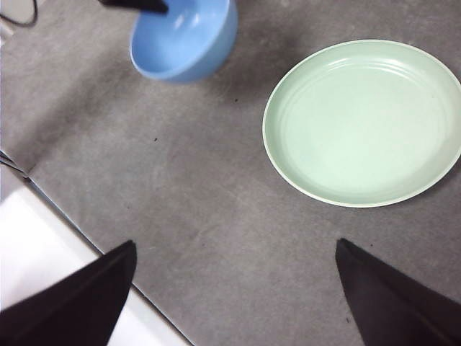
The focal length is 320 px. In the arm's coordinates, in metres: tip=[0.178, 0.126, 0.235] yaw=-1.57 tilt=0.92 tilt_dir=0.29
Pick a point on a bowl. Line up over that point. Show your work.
Bowl: at (188, 40)
Spot straight below the gripper: (314, 309)
Gap right in the picture ≈ -0.117 m
Gap up in the picture ≈ 0.315 m
Picture right, in the arm's axes = (cos(yaw), sin(yaw)) = (cos(-1.57), sin(-1.57)) = (0.001, -1.000)
Picture up, in the arm's axes = (-sin(yaw), cos(yaw)) = (1.000, 0.001)
Move = gap right * picture right + gap up * picture up = -0.117 * (0.001, -1.000) + 0.315 * (1.000, 0.001) = (0.315, 0.117) m
New position = tip + move = (0.178, 0.126) + (0.315, 0.117) = (0.493, 0.243) m
Length of the move = sqrt(0.315^2 + 0.117^2) = 0.336 m
Lined up before moving (within 0.02 m)? 0.336 >= 0.02, so no
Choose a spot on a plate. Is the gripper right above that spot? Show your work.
Plate: at (364, 119)
Spot straight below the gripper: (314, 309)
Gap right in the picture ≈ 0.076 m
Gap up in the picture ≈ 0.190 m
Picture right, in the arm's axes = (cos(yaw), sin(yaw)) = (cos(-1.57), sin(-1.57)) = (0.001, -1.000)
Picture up, in the arm's axes = (-sin(yaw), cos(yaw)) = (1.000, 0.001)
Move = gap right * picture right + gap up * picture up = 0.076 * (0.001, -1.000) + 0.190 * (1.000, 0.001) = (0.190, -0.076) m
New position = tip + move = (0.178, 0.126) + (0.190, -0.076) = (0.368, 0.050) m
Length of the move = sqrt(0.190^2 + (-0.076)^2) = 0.205 m
Lined up (within 0.02 m)? 0.205 >= 0.02, so no
